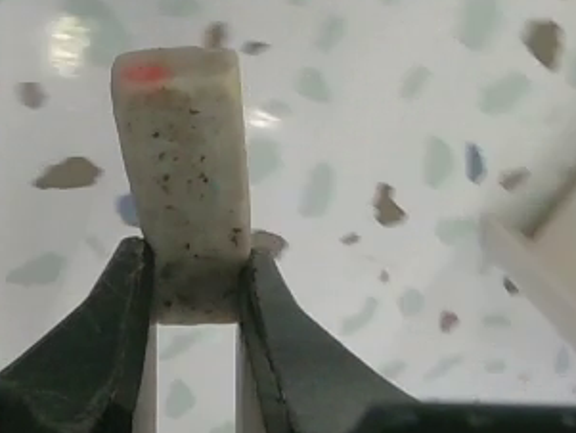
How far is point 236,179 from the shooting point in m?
0.12

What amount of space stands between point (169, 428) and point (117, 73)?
21.3cm

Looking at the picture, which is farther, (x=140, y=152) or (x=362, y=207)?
(x=362, y=207)

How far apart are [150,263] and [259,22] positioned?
0.347 feet

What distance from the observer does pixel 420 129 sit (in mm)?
254

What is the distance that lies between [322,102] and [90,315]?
0.477 feet

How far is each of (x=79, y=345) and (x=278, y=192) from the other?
6.33 inches

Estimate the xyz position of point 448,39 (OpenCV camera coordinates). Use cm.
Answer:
(4.9, -5.5, 23.7)

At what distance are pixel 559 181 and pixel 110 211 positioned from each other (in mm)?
166

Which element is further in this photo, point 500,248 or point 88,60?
point 500,248

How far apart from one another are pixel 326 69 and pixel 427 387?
16.5cm

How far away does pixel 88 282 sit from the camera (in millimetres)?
246

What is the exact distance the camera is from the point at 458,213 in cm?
28.2

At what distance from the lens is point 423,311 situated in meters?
0.31

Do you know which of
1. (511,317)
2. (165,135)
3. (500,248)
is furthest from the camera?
(511,317)

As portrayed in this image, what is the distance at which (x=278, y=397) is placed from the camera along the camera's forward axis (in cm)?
7.9

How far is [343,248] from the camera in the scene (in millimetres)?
273

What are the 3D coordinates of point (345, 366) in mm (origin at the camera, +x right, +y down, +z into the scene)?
(6, 17, 90)

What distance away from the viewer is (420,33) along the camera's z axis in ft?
0.76

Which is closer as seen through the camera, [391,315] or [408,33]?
[408,33]

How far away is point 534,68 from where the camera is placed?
0.837ft

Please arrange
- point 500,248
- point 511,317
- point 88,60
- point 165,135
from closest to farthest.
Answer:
point 165,135, point 88,60, point 500,248, point 511,317

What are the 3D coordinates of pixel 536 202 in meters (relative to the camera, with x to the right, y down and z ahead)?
(0.092, -0.006, 0.291)
